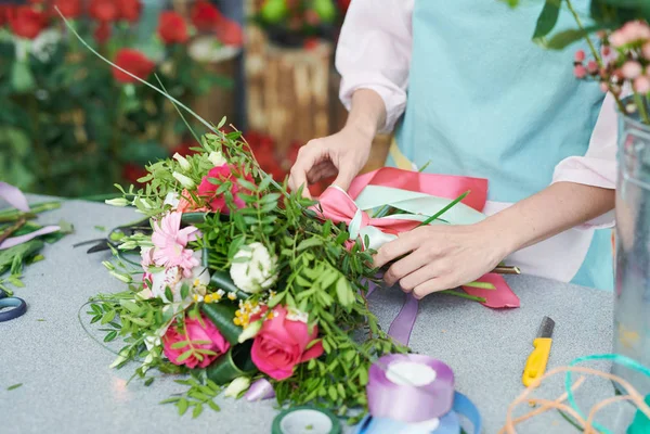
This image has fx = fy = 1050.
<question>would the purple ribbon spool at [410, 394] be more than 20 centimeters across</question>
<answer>No.</answer>
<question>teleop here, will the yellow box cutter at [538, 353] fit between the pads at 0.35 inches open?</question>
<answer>No.</answer>
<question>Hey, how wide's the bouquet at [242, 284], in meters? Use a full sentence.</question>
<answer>The true width of the bouquet at [242, 284] is 0.357 meters.</answer>
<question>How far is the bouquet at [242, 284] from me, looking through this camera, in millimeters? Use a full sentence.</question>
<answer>From the viewpoint of this photo, the bouquet at [242, 284] is 1177 millimeters away.</answer>
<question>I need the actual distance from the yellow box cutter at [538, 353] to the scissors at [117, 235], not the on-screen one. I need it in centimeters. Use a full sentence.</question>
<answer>The yellow box cutter at [538, 353] and the scissors at [117, 235] are 63.6 centimeters apart.</answer>
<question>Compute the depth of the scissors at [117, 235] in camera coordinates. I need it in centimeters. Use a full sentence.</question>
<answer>The camera is separated from the scissors at [117, 235] by 153.7 centimeters.</answer>
